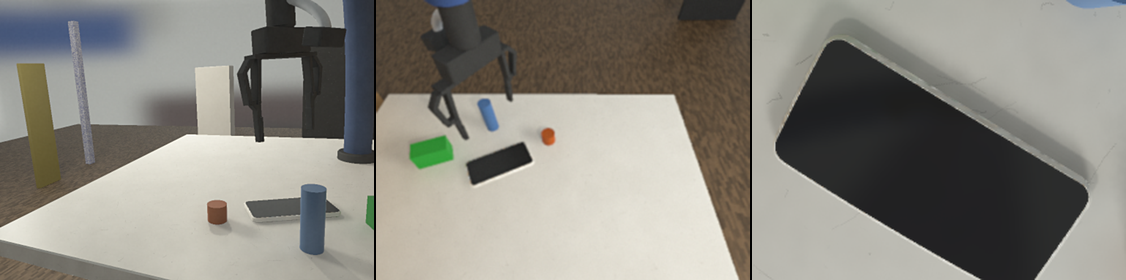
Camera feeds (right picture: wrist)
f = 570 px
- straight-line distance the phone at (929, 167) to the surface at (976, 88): 41 millimetres
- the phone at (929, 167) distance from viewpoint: 257 millimetres
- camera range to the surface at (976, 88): 256 millimetres
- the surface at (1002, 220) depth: 259 millimetres
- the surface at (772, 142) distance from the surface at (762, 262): 66 millimetres
